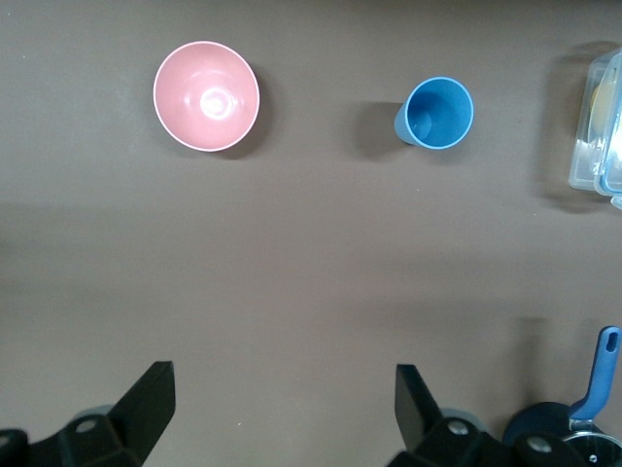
- need width of the pink bowl
- around 13.5 cm
- So how far is the blue cup @ (x=434, y=119) from the pink bowl @ (x=206, y=89)?
- around 32.2 cm
- Quick one: depth of the blue cup?
- around 53.4 cm
